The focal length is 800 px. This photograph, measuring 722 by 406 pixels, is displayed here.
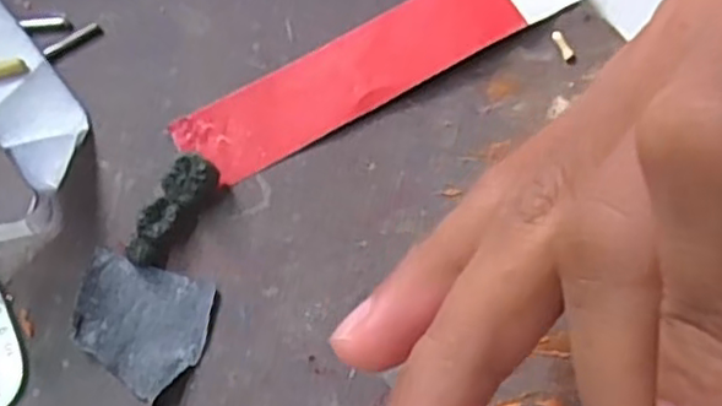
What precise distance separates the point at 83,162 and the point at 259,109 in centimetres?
4.2

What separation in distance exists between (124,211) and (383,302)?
8.2 cm

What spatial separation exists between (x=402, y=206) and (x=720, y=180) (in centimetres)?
10.2

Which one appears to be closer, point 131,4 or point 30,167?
point 30,167

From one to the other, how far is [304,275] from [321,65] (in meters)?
0.050

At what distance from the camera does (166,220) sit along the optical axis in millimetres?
174

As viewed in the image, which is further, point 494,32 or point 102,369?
point 494,32

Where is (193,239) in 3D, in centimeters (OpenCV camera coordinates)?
(-3.7, 0.8, 17.9)

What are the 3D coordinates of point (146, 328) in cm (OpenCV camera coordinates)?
(-4.6, 2.7, 17.1)

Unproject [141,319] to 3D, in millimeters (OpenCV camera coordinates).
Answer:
(-47, 25, 172)

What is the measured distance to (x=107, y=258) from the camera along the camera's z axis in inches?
6.95

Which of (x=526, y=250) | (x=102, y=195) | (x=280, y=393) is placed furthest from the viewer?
(x=102, y=195)

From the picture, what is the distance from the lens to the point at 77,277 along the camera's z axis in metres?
0.177

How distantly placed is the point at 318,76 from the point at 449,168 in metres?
0.038

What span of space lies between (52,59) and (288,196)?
0.068 meters

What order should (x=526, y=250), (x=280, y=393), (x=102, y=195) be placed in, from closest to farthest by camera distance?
1. (x=526, y=250)
2. (x=280, y=393)
3. (x=102, y=195)

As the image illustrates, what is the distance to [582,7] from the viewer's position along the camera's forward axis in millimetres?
191

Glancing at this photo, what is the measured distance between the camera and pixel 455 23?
0.625 feet

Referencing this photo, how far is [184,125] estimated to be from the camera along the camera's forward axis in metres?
0.188

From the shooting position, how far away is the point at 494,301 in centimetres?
11.5

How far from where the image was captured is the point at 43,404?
0.167m

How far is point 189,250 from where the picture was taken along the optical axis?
0.178 m

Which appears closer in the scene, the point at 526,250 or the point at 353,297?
the point at 526,250
